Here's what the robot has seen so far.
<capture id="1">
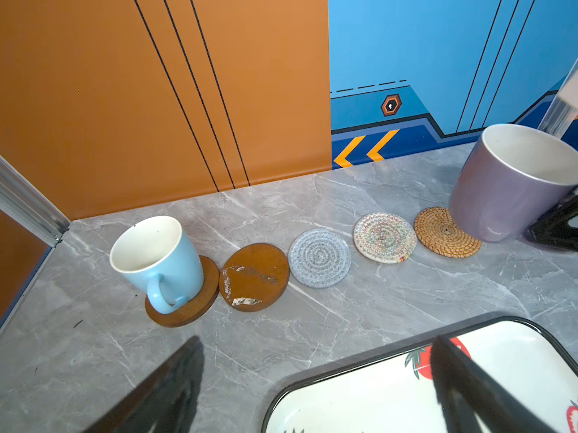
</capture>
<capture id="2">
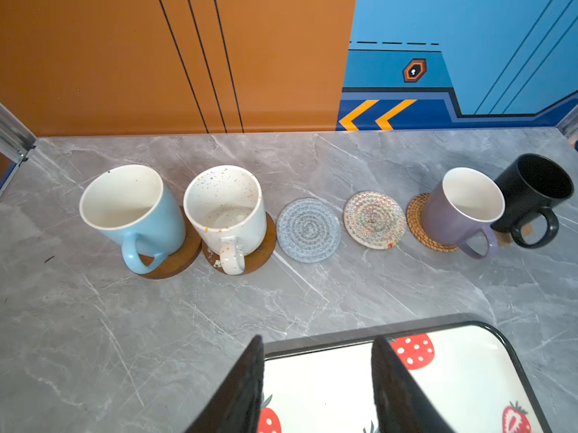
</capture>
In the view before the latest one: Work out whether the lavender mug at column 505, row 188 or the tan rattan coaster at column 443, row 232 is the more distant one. The tan rattan coaster
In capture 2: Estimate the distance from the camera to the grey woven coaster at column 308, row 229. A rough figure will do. 15 inches
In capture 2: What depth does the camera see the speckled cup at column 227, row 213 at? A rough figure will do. 15 inches
